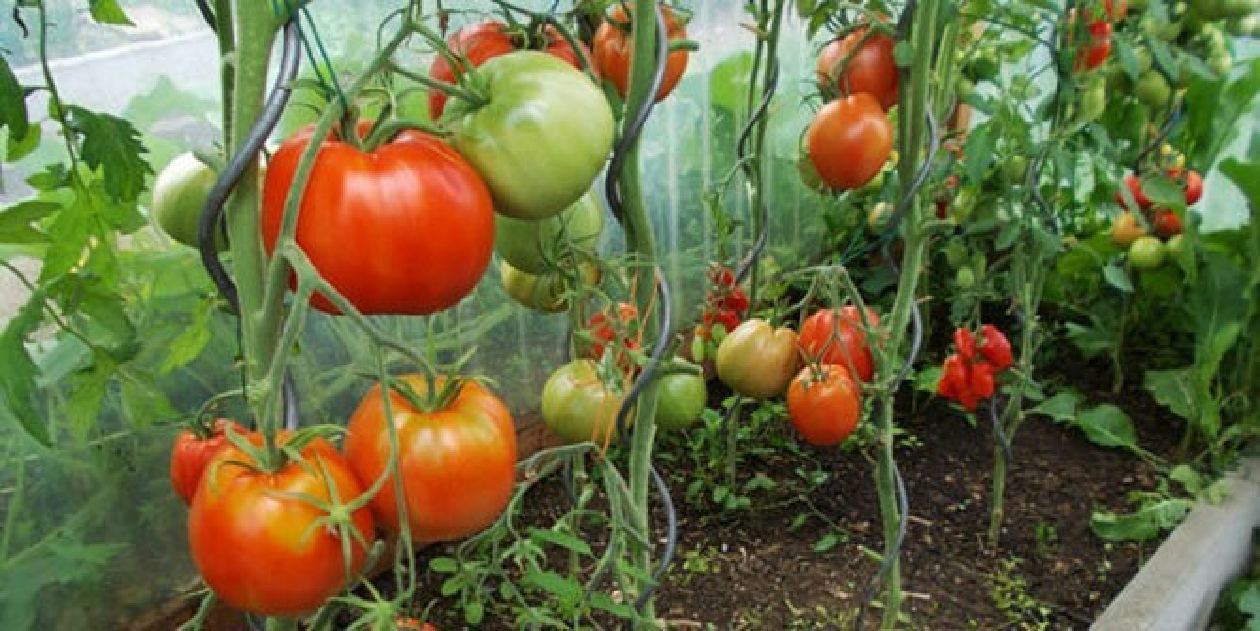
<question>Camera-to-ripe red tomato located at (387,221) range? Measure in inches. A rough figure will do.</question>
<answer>20 inches</answer>
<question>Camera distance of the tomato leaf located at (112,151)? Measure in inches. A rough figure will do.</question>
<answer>27 inches</answer>
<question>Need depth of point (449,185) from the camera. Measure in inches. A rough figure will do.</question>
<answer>21 inches</answer>
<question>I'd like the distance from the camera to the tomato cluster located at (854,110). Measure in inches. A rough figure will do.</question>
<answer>41 inches</answer>
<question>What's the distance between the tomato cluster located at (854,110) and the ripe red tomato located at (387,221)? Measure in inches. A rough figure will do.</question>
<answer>24 inches</answer>
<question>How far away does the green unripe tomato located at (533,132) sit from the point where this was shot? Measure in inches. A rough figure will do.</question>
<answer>22 inches</answer>
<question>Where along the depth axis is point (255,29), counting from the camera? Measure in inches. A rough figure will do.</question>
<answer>20 inches</answer>
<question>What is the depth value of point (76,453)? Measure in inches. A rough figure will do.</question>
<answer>40 inches</answer>
